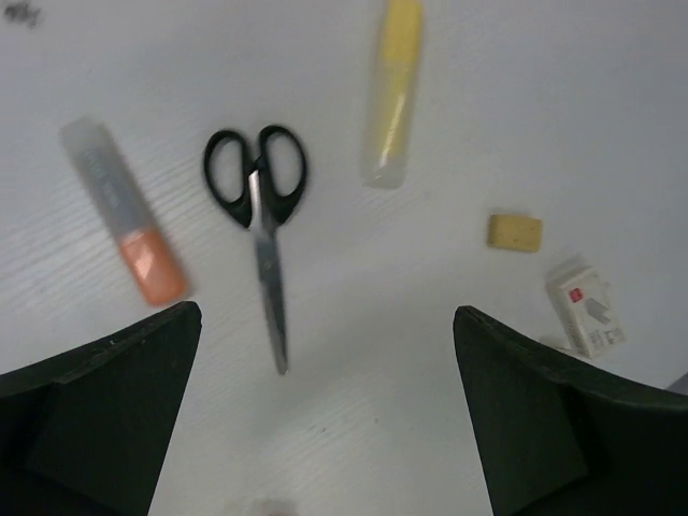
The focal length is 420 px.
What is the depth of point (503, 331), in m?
0.11
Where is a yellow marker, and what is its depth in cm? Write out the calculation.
Position in the image: (402, 26)
Edge pixels: (372, 90), (412, 95)
Span in the image = √((412 - 372)² + (95 - 90)²) = 40 px
Real span ≈ 2.6 cm
Depth = focal length × real span / span in the image = 420 × 2.6 / 40 = 27.3 cm
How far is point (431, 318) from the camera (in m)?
0.28
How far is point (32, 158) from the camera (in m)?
0.25
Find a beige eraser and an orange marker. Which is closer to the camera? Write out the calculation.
Beige eraser: at (512, 231), depth ≈ 27.6 cm
Orange marker: at (97, 160), depth ≈ 24.0 cm
Depths: 24.0 < 27.6
Answer: orange marker
